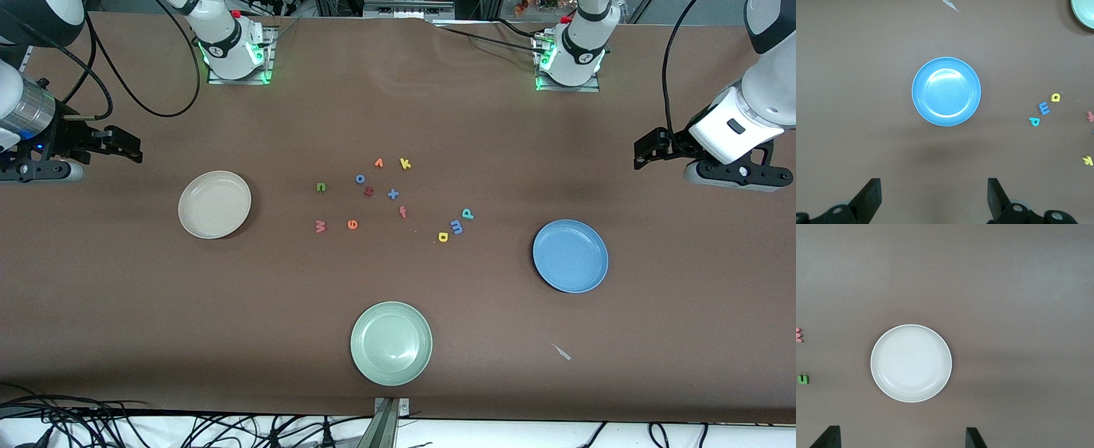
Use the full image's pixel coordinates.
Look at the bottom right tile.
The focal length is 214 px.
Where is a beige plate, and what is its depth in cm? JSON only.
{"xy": [910, 362], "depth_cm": 53.8}
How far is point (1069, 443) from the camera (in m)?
0.598
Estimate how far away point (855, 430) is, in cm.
59.3
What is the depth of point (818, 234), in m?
0.473
